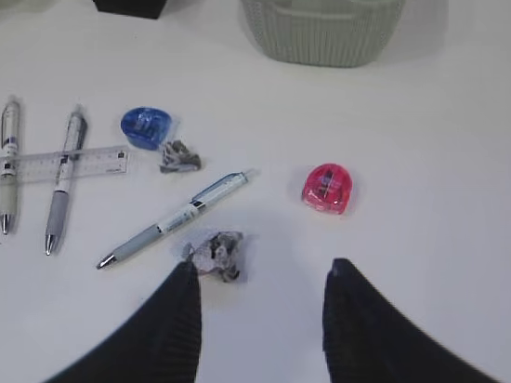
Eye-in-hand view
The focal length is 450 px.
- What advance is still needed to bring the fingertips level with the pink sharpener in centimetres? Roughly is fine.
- 23 centimetres.
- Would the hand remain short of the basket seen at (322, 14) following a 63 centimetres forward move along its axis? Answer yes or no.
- No.
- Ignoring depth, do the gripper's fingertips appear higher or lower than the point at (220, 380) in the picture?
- Higher.
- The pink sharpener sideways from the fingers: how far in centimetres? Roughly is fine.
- Right by 6 centimetres.
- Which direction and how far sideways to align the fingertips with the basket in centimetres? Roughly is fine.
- Right by 6 centimetres.
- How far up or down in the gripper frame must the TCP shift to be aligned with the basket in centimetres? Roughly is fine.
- Up by 4 centimetres.
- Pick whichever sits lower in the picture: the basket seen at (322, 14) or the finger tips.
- The finger tips.
